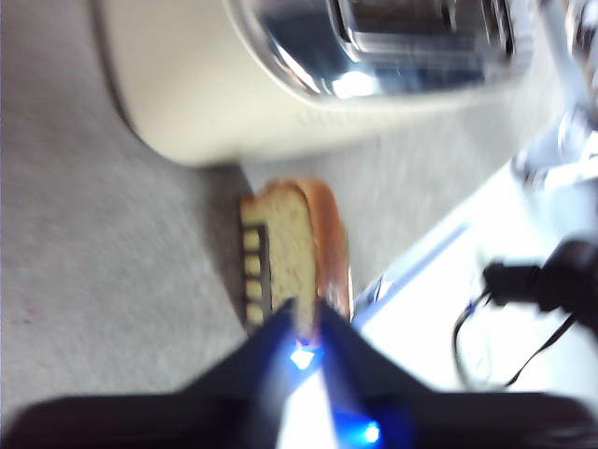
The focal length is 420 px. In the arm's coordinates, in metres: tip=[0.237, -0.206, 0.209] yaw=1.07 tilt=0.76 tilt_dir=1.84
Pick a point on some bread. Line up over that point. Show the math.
Bread: pixel (291, 243)
Where the gripper would land: (142, 298)
Offset right in the image: about 0.061 m
Offset up in the image: about 0.034 m
Image right, in the arm's axes = (cos(yaw), sin(yaw)) = (cos(1.07), sin(1.07)) = (0.480, 0.877)
Image up, in the arm's axes = (-sin(yaw), cos(yaw)) = (-0.877, 0.480)
Move = offset right * image right + offset up * image up = 0.061 * (0.480, 0.877) + 0.034 * (-0.877, 0.480) = (-0.001, 0.070) m
New position = tip + move = (0.237, -0.206) + (-0.001, 0.070) = (0.236, -0.136) m
Length of the move = sqrt((-0.001)^2 + 0.070^2) = 0.070 m
Lined up before the move (within 0.02 m)? 0.070 >= 0.02, so no
